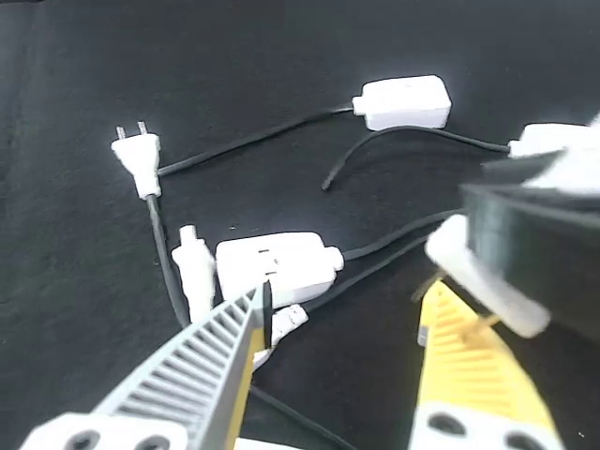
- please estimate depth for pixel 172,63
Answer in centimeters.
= 29.6
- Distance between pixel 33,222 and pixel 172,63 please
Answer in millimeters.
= 147
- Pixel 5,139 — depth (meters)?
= 0.242
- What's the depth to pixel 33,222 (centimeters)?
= 20.9
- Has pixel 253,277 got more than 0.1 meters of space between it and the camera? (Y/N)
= Y.
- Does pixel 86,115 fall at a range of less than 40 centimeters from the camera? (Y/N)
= Y.
